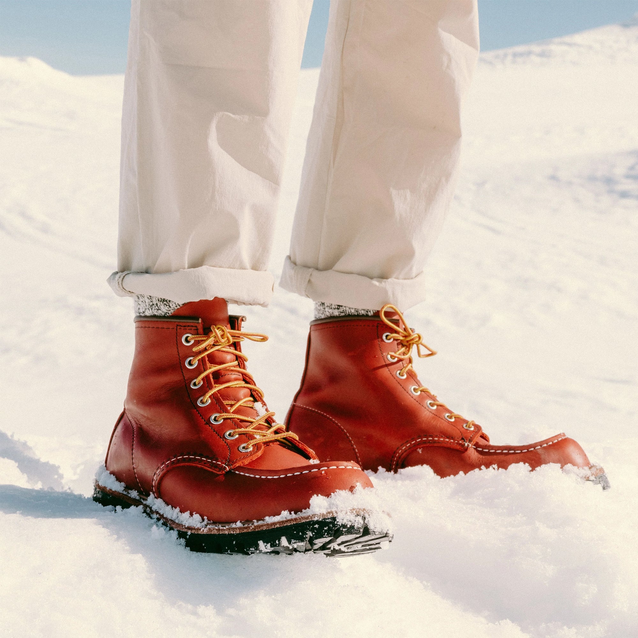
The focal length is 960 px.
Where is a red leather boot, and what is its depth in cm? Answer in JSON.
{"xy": [395, 406], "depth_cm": 99.2}
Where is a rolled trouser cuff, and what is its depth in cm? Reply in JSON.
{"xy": [198, 285], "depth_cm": 85.4}
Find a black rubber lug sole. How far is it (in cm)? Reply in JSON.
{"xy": [271, 536], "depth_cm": 78.5}
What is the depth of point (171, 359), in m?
0.89
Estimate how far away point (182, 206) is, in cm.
84.7
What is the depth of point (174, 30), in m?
0.83
